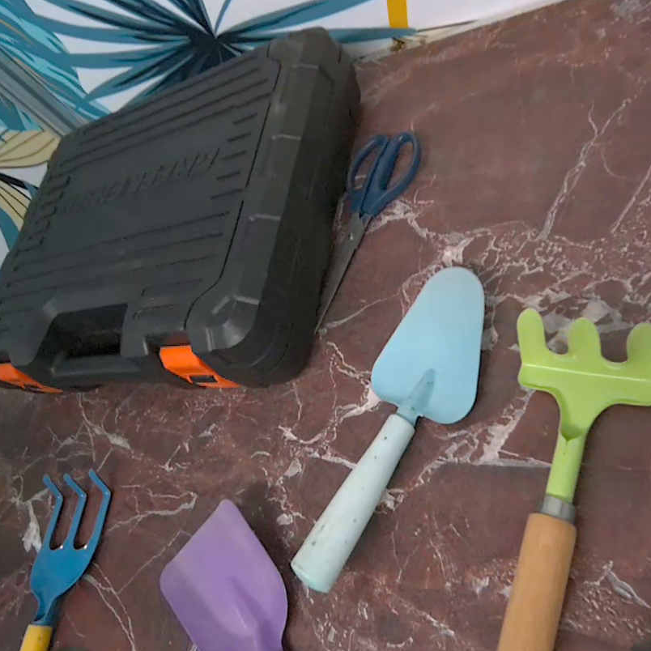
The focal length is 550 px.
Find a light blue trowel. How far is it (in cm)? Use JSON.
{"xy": [429, 359], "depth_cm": 34.0}
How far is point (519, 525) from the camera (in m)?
0.286
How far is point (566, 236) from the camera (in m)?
0.338
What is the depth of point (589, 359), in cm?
27.9
